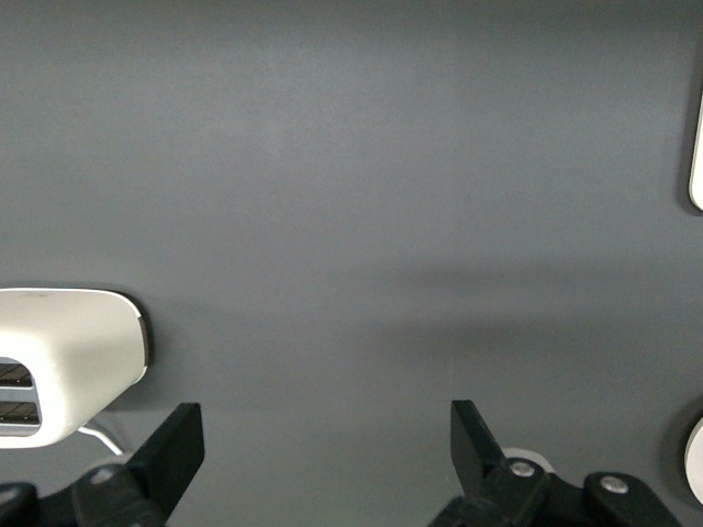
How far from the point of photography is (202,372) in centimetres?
58.2

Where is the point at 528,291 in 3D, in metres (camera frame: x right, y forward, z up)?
(0.217, 0.529, -0.029)

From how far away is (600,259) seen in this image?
51.5cm

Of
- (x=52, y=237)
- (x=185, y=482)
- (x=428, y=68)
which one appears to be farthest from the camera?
(x=52, y=237)

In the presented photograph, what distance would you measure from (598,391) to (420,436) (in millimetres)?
241

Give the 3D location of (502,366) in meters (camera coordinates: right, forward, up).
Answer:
(0.192, 0.552, -0.127)

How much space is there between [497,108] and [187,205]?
1.279ft

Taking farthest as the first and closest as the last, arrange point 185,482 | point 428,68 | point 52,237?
point 52,237
point 428,68
point 185,482

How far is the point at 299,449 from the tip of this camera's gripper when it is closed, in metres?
0.481

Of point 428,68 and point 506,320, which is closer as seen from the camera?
point 428,68

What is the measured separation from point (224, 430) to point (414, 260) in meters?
0.360

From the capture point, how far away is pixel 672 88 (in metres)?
0.468

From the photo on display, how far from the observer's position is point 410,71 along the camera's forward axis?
0.481 meters

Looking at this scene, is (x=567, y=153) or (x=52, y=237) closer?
(x=567, y=153)

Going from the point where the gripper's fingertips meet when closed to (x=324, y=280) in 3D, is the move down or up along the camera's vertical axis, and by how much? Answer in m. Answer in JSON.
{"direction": "up", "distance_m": 0.047}

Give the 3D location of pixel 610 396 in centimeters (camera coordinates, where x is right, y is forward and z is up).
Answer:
(33.4, 55.2, -16.8)

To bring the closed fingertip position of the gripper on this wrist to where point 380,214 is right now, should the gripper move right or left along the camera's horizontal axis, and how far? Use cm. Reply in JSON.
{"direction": "right", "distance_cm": 4.2}

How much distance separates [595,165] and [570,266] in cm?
12.2

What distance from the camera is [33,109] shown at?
1.697ft

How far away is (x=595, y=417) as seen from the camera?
1.837ft

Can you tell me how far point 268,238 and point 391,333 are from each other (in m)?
0.198

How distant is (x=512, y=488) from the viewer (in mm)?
98

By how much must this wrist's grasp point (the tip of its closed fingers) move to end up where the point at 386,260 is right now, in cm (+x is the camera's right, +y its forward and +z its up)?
(4.9, 36.8, 7.2)

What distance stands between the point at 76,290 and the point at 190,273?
158mm

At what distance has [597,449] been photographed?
1.869 ft

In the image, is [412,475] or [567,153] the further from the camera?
[412,475]

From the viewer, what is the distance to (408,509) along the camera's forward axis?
610 millimetres
